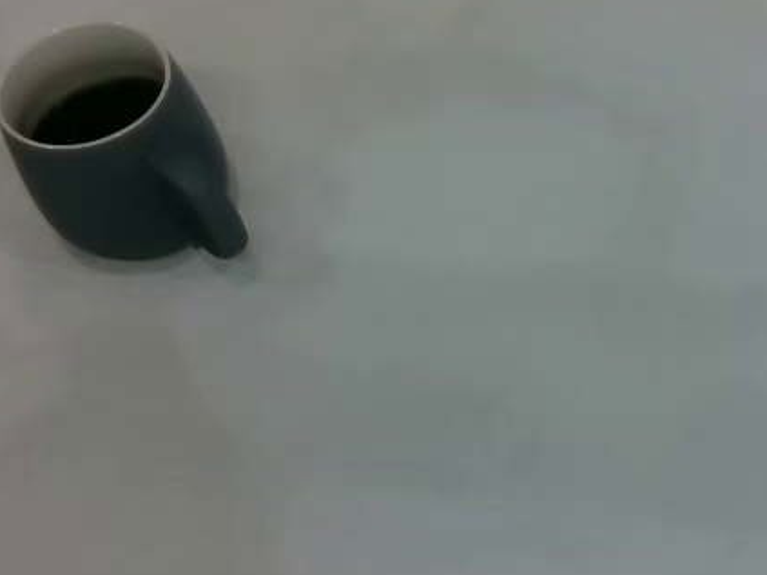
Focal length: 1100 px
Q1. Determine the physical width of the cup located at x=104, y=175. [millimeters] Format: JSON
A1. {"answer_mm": 97}

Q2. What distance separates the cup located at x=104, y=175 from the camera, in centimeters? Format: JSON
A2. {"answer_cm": 53}

